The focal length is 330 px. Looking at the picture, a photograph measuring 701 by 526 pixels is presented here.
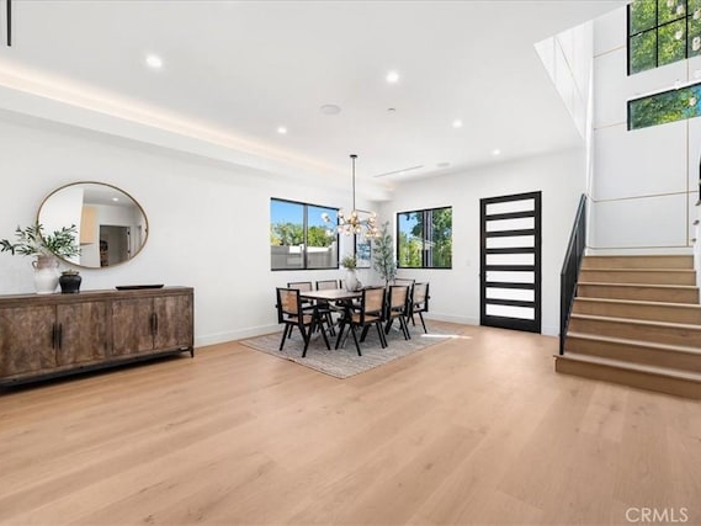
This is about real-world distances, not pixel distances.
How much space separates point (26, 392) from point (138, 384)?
0.98 m

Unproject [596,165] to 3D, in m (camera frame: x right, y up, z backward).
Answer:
(4.37, 1.72, -5.68)

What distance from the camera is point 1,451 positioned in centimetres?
231

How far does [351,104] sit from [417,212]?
4.05 m

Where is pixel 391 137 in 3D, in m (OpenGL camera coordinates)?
(0.60, 1.81, -4.75)

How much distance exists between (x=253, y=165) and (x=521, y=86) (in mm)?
3828

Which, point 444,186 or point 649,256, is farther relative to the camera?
point 444,186

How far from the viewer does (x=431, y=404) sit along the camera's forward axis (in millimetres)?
2847

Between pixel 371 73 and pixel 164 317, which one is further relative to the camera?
pixel 164 317

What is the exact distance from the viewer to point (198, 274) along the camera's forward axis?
5.11m

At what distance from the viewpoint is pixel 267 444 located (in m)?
2.30

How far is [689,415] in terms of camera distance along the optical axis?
2515mm

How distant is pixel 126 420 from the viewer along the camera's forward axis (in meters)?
2.71

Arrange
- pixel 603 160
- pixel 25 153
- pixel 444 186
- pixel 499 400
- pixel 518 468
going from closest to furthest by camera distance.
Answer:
1. pixel 518 468
2. pixel 499 400
3. pixel 25 153
4. pixel 603 160
5. pixel 444 186

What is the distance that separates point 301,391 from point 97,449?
1.52 m

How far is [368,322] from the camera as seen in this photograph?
15.3ft

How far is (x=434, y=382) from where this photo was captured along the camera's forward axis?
133 inches

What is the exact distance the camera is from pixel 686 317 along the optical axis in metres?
3.41

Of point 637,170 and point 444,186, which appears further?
point 444,186

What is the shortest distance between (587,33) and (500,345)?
197 inches

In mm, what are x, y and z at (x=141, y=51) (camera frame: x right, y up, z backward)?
(-1794, 1827, -2959)

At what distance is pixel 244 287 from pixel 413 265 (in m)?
3.74

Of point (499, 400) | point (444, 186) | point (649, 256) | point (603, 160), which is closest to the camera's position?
point (499, 400)
